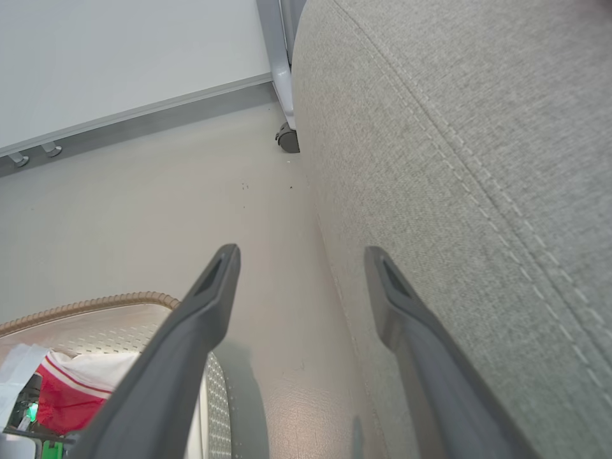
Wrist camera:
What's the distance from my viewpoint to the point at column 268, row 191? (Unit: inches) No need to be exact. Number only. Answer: 23
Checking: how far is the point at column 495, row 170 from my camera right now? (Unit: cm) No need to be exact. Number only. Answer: 12
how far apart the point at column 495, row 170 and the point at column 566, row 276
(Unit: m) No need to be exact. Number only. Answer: 0.04
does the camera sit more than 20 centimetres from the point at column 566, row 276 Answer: Nope.
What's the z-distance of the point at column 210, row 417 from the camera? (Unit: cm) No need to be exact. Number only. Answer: 25
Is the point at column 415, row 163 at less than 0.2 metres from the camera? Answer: Yep.
